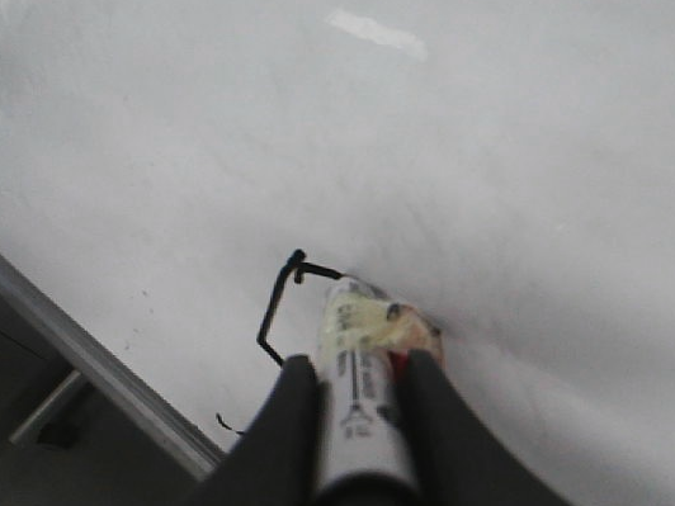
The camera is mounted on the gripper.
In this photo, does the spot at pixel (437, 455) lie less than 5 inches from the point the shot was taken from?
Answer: yep
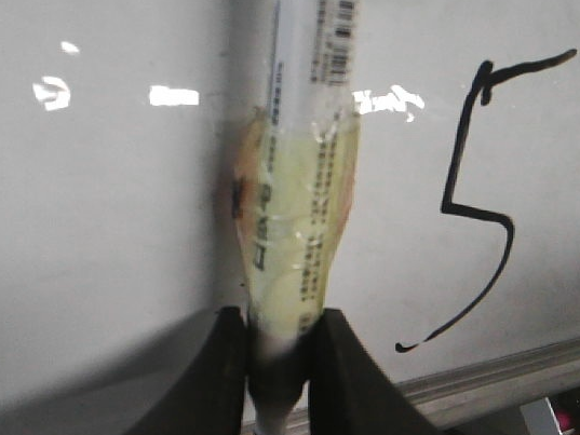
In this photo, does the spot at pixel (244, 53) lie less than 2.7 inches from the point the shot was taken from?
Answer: nope
